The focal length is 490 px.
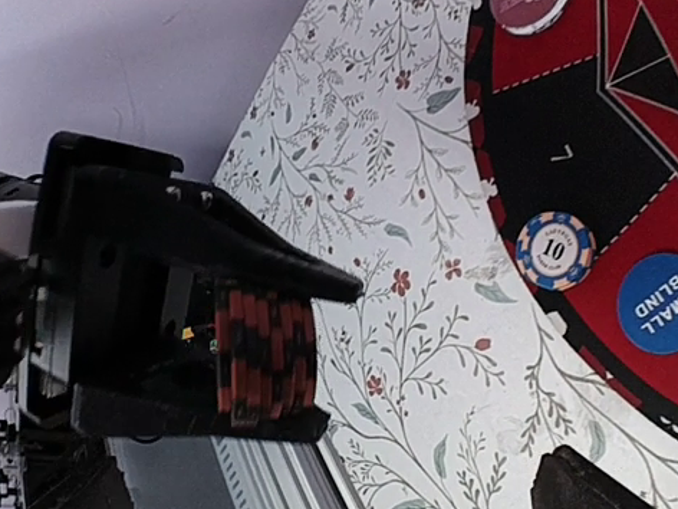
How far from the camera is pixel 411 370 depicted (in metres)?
0.324

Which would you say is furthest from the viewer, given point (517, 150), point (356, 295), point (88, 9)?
point (88, 9)

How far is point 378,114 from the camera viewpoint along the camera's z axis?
15.54 inches

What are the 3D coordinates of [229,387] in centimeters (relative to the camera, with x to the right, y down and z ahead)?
(-2.8, 3.4, 12.2)

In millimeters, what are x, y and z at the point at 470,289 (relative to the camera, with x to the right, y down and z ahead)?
(82, 22, 299)

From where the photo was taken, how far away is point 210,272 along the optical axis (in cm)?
13.0

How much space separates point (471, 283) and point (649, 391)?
130 millimetres

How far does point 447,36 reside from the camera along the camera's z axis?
34.5 cm

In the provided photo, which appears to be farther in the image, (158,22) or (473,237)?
(158,22)

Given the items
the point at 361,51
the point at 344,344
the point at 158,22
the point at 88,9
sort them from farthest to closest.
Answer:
the point at 158,22 > the point at 88,9 > the point at 361,51 > the point at 344,344

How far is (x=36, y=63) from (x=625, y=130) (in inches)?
23.94

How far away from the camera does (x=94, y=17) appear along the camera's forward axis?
48.6cm

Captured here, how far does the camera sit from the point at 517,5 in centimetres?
28.5

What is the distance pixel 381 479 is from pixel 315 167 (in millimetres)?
276

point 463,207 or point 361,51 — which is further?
point 361,51

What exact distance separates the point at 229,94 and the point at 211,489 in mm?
499

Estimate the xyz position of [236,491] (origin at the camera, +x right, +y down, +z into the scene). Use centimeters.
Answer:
(-10.5, 24.5, 46.1)

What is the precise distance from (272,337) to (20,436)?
3592 mm

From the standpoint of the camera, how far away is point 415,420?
31.3 centimetres

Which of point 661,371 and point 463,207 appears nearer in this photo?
point 661,371

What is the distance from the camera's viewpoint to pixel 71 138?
13.2 cm

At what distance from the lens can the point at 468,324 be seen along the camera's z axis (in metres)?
0.295

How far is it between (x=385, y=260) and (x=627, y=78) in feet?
0.686
